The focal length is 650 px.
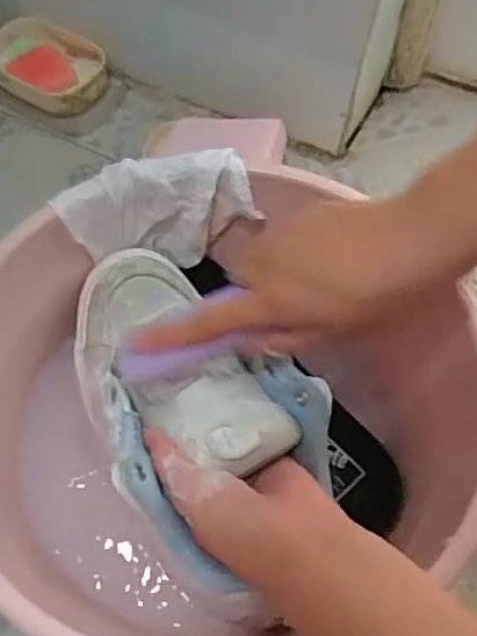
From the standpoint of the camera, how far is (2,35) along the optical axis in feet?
2.17

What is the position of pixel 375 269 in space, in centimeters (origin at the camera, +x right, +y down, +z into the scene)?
(6.3, -2.2, 30.7)

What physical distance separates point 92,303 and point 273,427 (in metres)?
0.15

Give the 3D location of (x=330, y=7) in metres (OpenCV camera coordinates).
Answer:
(0.071, -0.242, 0.525)

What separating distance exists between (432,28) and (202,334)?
422 mm

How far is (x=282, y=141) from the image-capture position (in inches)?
22.99

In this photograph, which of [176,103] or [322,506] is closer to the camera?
[322,506]

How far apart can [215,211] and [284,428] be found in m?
0.17

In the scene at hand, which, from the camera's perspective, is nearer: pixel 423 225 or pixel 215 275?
pixel 423 225

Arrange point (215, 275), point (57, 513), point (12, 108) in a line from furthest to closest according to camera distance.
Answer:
point (12, 108) > point (215, 275) > point (57, 513)

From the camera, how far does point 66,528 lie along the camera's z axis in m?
0.40

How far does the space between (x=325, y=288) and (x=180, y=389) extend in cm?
10.7

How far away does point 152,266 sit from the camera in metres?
0.43

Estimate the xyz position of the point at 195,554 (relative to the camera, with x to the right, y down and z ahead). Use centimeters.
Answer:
(-2.3, 12.4, 33.7)

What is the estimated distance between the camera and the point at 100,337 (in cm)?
40.9

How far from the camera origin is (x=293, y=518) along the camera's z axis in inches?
11.94

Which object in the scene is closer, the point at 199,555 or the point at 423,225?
the point at 423,225

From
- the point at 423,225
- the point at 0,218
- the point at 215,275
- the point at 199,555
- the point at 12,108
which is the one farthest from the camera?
the point at 12,108

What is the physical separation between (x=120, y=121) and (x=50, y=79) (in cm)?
7.7

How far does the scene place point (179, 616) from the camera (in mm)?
383

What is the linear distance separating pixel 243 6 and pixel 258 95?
0.331 feet

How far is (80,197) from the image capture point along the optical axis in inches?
16.10

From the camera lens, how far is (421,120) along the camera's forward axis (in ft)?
2.15
